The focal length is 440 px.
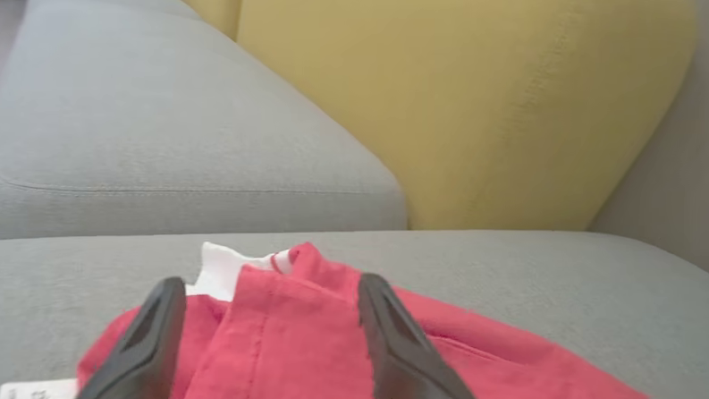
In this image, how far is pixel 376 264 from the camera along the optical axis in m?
0.358

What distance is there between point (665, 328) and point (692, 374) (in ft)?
0.195

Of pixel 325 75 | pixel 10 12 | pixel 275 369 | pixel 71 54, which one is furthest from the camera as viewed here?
pixel 10 12

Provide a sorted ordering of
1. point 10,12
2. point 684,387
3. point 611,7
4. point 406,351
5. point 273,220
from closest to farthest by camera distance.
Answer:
1. point 406,351
2. point 684,387
3. point 273,220
4. point 611,7
5. point 10,12

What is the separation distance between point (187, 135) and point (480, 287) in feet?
1.218

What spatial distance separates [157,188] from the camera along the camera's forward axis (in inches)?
17.57

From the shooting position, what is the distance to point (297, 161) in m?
0.572

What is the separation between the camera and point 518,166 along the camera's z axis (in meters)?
0.629

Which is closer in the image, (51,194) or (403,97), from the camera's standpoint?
(51,194)

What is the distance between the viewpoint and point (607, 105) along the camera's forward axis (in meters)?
0.631

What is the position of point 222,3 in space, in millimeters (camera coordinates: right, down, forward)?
(-449, -668, 1504)

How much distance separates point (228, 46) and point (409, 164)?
23.98 inches

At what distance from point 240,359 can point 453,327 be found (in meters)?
0.116

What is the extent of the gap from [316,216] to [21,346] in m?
0.392

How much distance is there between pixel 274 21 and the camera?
116.5cm

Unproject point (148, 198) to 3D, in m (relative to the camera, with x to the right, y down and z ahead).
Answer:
(-0.217, -0.003, 0.437)

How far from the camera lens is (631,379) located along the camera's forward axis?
311mm

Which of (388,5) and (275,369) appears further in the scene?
(388,5)

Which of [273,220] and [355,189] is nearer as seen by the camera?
[273,220]

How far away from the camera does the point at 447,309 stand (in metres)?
0.249

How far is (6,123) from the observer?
0.453 m

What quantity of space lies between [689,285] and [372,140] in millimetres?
468

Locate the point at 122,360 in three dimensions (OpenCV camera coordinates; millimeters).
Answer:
(-42, 29, 71)
